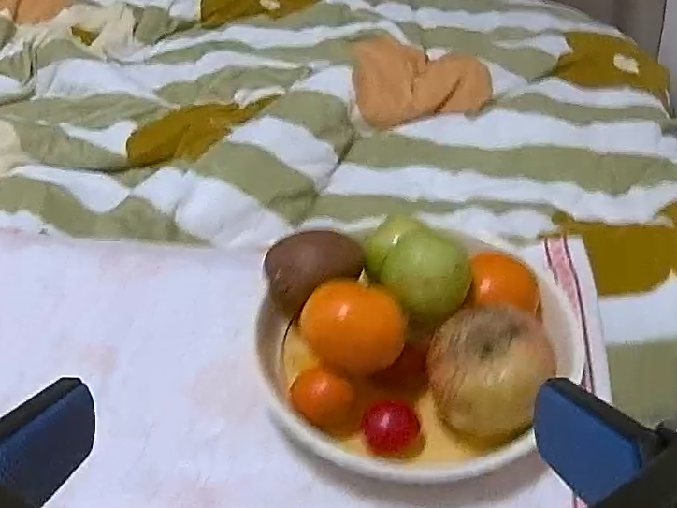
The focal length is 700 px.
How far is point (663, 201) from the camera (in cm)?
78.4
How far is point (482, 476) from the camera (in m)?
0.36
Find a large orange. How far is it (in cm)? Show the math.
Position in the image: (353, 326)
Edge pixels: (300, 311), (404, 346)
Span in the image = √((404 − 300)² + (346 − 311)²) = 110 px
Actual span ≈ 5.9 cm
Distance = focal length × actual span / span in the image = 700 × 5.9 / 110 = 37.5 cm
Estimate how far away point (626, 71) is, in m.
1.07
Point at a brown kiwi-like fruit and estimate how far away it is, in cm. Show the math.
Position in the image: (311, 265)
Edge pixels: (267, 290), (351, 237)
Span in the image = √((351 − 267)² + (290 − 237)²) = 99 px
Actual span ≈ 5.9 cm
Distance = focal length × actual span / span in the image = 700 × 5.9 / 99 = 41.7 cm
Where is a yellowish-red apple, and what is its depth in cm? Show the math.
Position in the image: (489, 372)
Edge pixels: (431, 395), (554, 350)
Span in the image = √((554 − 431)² + (395 − 350)²) = 131 px
Actual span ≈ 6.9 cm
Distance = focal length × actual span / span in the image = 700 × 6.9 / 131 = 36.9 cm
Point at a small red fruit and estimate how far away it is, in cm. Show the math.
Position in the image: (391, 427)
Edge pixels: (362, 428), (421, 428)
Span in the image = 421 − 362 = 59 px
Actual span ≈ 3.1 cm
Distance = focal length × actual span / span in the image = 700 × 3.1 / 59 = 36.8 cm
